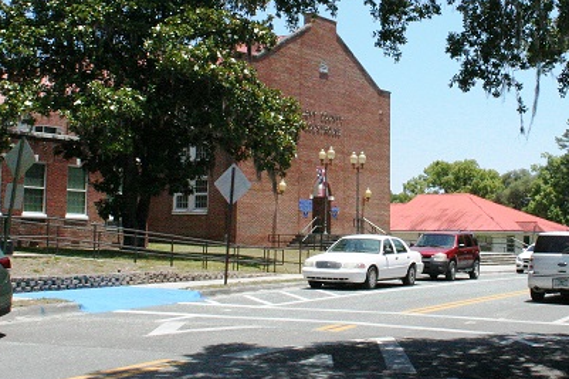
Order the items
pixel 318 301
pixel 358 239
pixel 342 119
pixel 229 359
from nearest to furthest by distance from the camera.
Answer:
pixel 229 359 → pixel 318 301 → pixel 358 239 → pixel 342 119

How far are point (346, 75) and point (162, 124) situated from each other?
63.6 feet

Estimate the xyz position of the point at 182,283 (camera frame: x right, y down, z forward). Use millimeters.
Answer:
(-2650, 2416, 24694)

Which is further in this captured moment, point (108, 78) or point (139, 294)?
point (108, 78)

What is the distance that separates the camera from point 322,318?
696 inches

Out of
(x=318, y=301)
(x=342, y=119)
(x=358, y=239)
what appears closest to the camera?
(x=318, y=301)

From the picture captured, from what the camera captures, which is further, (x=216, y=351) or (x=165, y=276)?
(x=165, y=276)

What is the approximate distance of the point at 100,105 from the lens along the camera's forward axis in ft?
96.3

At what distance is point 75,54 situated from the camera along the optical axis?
32.0 metres

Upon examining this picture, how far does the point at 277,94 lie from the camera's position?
33573 millimetres

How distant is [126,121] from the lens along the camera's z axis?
104ft

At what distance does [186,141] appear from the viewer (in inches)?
1343

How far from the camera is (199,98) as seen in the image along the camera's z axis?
3258 centimetres

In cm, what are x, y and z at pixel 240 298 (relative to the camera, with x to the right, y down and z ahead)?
(-102, 254, 2220)

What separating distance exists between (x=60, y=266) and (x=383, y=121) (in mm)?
31466

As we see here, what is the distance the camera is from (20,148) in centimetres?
1988

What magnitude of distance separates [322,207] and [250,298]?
27064mm

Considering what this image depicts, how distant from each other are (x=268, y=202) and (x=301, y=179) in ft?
9.27

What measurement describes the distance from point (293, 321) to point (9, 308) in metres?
5.30

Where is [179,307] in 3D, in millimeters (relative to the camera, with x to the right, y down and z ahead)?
(-2146, 2399, 19513)

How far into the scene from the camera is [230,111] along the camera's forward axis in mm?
32155

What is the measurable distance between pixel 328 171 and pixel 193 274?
947 inches

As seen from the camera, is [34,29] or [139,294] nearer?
[139,294]
